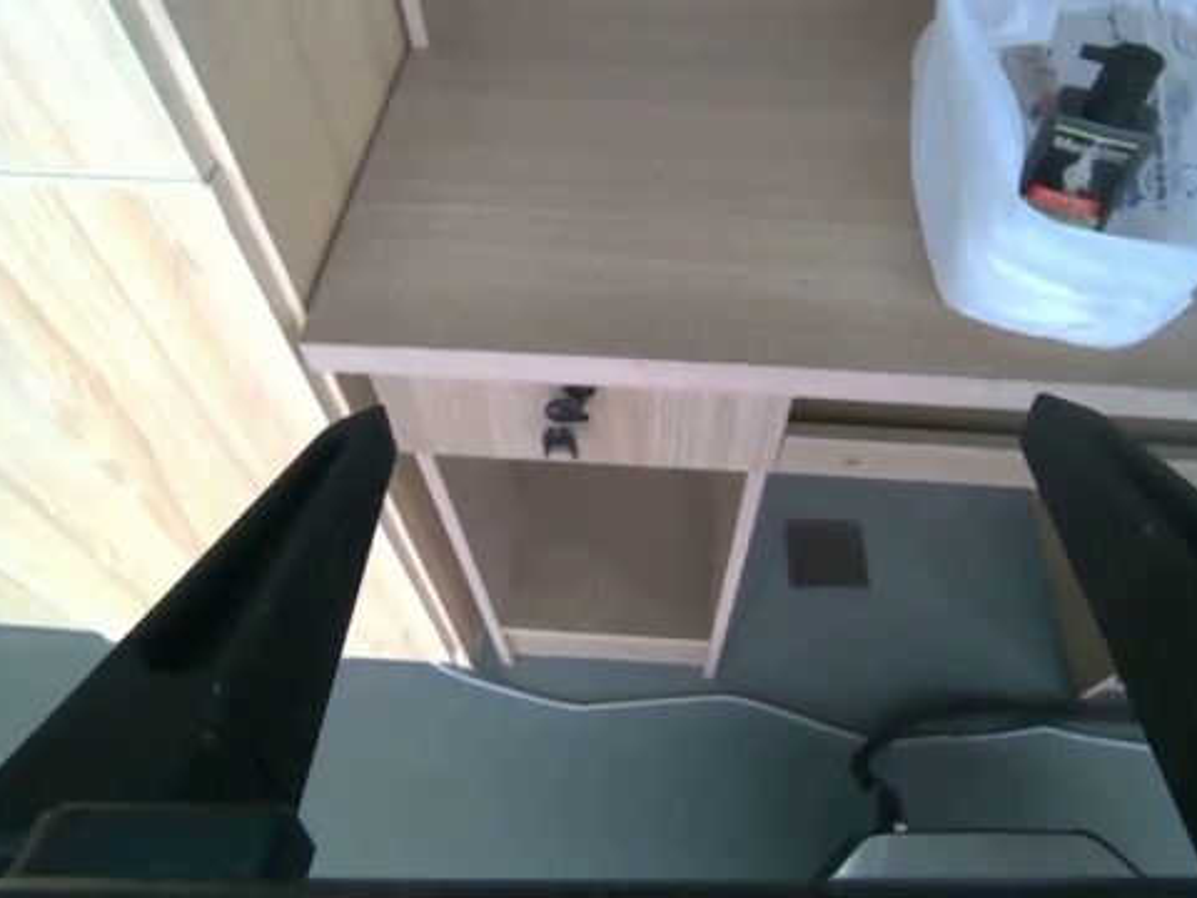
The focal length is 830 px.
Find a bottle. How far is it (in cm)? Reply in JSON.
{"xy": [1091, 148], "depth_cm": 50.4}
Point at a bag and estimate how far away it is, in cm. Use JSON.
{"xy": [1073, 285], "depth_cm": 46.7}
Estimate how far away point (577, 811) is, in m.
1.058
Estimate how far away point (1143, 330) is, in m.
0.501
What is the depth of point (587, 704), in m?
1.131
